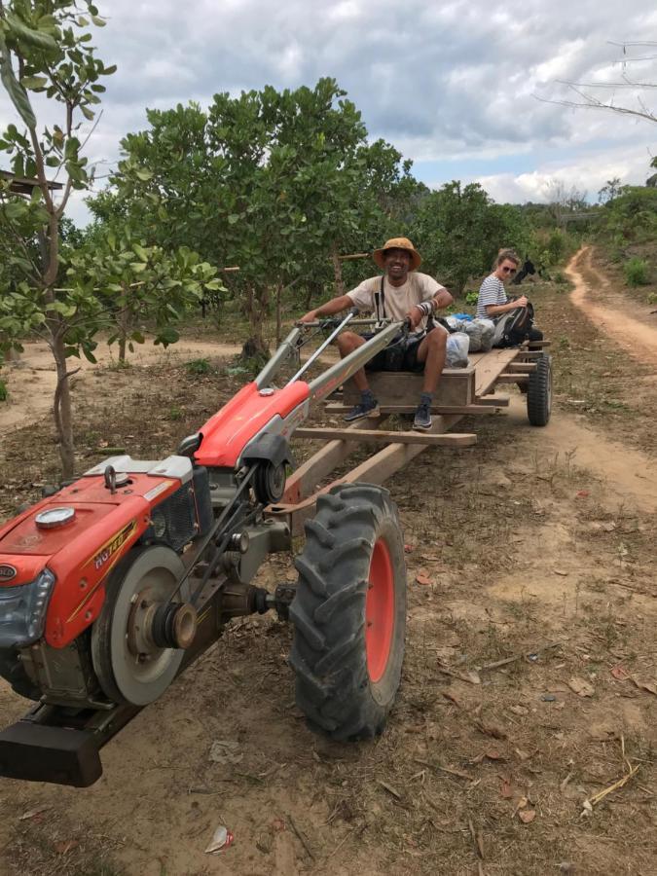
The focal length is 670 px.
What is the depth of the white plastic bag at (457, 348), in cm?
538.7
